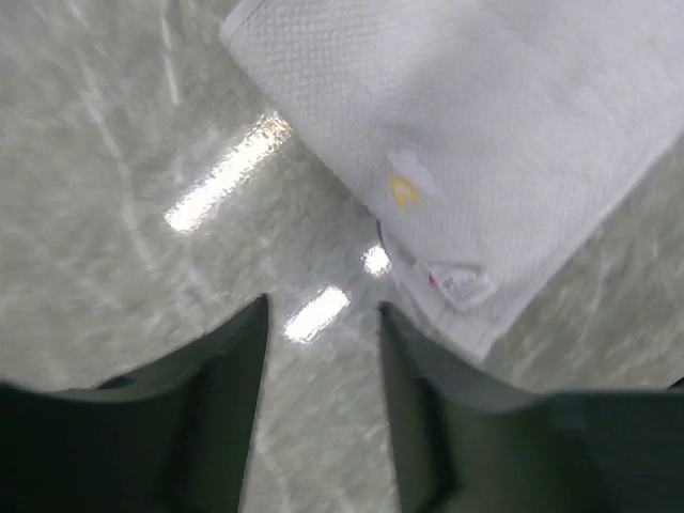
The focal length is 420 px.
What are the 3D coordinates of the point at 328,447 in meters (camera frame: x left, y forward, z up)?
(0.009, 0.300, -0.135)

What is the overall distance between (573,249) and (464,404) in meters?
0.25

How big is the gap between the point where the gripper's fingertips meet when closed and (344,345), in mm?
136

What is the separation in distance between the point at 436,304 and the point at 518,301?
5.5cm

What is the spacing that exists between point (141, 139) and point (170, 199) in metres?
0.04

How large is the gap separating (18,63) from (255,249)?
0.530 feet

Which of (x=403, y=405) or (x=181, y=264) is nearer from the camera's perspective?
(x=403, y=405)

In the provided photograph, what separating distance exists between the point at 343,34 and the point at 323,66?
2.0 cm

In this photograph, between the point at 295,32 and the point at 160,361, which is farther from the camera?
the point at 295,32

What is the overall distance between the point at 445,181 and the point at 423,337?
0.545 ft

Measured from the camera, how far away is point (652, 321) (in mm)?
285

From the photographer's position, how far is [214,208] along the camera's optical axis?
0.821 ft

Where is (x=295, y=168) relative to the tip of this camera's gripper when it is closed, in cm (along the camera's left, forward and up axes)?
(2.1, 9.7, 7.1)

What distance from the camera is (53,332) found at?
26.7 centimetres

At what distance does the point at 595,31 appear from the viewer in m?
0.23

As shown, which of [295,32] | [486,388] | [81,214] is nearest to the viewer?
[486,388]

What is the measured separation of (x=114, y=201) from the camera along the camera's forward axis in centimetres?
24.6

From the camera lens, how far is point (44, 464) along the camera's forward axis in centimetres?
4.4

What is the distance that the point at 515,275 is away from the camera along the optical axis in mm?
271

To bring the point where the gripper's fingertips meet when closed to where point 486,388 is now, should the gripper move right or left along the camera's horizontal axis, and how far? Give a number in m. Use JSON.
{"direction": "right", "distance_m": 0.032}

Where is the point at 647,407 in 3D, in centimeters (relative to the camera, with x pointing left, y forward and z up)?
(-2.4, 3.3, -1.2)

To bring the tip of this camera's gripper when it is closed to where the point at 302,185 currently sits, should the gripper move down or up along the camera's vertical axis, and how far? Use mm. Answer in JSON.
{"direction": "up", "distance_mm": 62}

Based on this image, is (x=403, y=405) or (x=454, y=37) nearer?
(x=403, y=405)

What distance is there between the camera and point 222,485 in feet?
0.32

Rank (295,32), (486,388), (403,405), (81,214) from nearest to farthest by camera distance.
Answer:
(486,388) → (403,405) → (295,32) → (81,214)

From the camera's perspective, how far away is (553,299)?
10.90 inches

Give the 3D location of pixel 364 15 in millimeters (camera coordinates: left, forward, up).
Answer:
(-13, 226, 133)
